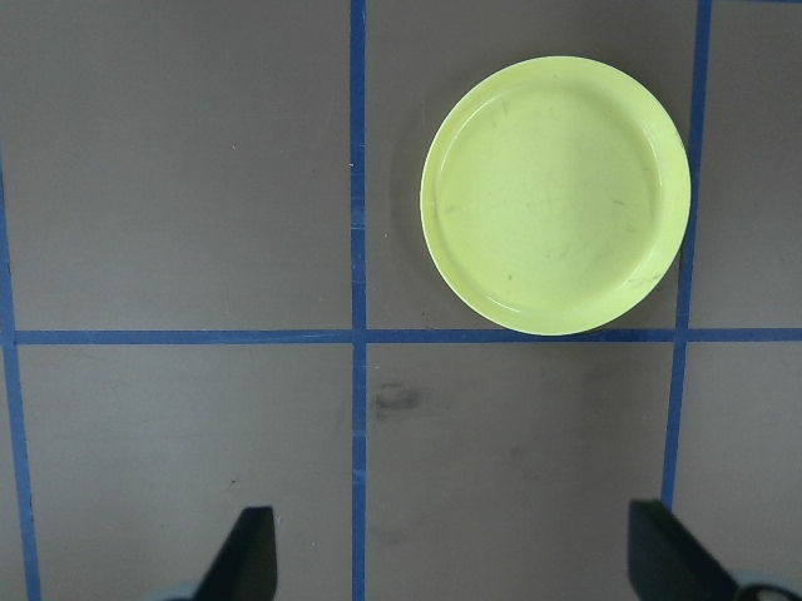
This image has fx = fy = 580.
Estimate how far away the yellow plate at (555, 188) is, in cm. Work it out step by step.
True size ≈ 18.7 cm
Edge pixels: (555, 56), (555, 333)
Size in the image = 333 − 56 = 277 px
Distance from the camera = focal length × true size / size in the image = 580 × 18.7 / 277 = 39.2 cm
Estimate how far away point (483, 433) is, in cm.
43.4
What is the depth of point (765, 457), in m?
0.450
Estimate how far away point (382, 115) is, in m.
0.394
